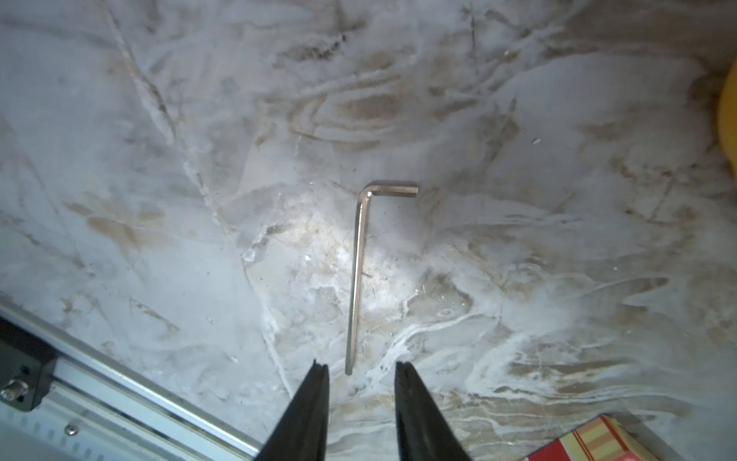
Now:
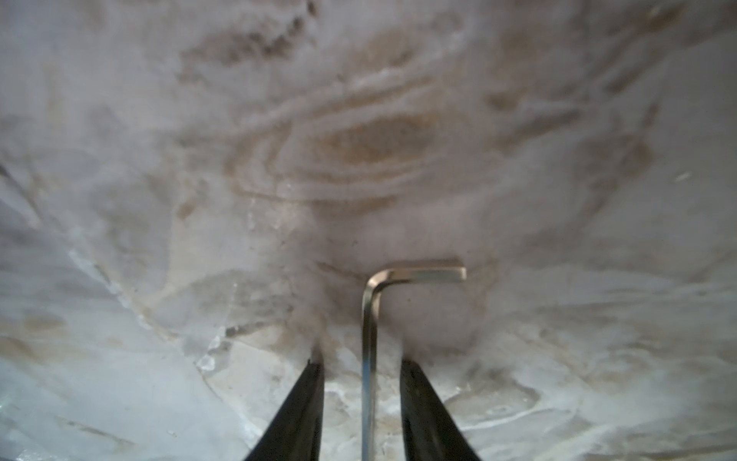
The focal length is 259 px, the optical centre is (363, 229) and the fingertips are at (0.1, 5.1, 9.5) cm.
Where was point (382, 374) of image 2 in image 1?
[365, 273]
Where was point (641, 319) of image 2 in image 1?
[530, 239]
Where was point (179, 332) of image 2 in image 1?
[236, 228]
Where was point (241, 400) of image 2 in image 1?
[266, 291]
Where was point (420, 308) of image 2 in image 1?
[391, 220]
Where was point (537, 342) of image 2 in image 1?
[467, 253]
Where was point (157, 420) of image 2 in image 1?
[203, 306]
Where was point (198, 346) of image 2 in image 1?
[247, 240]
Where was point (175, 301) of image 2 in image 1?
[239, 203]
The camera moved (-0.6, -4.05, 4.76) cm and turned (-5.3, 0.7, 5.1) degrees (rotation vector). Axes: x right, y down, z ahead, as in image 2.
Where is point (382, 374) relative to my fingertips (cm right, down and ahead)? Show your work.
Match in image 1: (365, 273)
Lens distortion: small
Without the rotation = (365, 273) rotated by (5.3, -0.7, -5.1) degrees = (365, 248)
Disparity in y = 248 − 374 = -126 px
Pixels from centre = 248 − 229 = 19 px
Depth = (focal length × move down − pixels from centre × move ahead) ÷ disparity = (259 × (-4.05) − 19 × 4.76) ÷ (-126) = (-1048.95 − 90.44) ÷ (-126) = -1139.39 ÷ (-126) = 9.0 cm
Right of the camera ≈ 0.7 cm
Down from the camera ≈ 4.7 cm
Offset = (right, down, depth) − fingertips = (0.7, 4.7, 9.0) − (0.1, 5.1, 9.5) = (0.6, -0.4, -0.5) cm
Would closing now pinch that exact spot? yes
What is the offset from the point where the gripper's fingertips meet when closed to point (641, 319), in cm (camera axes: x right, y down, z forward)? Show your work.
Match in image 1: (530, 239)
Lens distortion: small
Without the rotation = (530, 239) rotated by (5.3, -0.7, -5.1) degrees = (525, 200)
Disparity in y = 200 − 319 = -119 px
Pixels from centre = 200 − 229 = -29 px
Depth = (focal length × move down − pixels from centre × move ahead) ÷ disparity = (259 × (-4.05) − (-29) × 4.76) ÷ (-119) = (-1048.95 − (-138.04)) ÷ (-119) = -910.91 ÷ (-119) = 7.7 cm
Right of the camera ≈ 8.3 cm
Down from the camera ≈ 2.5 cm
Offset = (right, down, depth) − fingertips = (8.3, 2.5, 7.7) − (0.1, 5.1, 9.5) = (8.2, -2.6, -1.8) cm
Would closing now pinch that exact spot? no
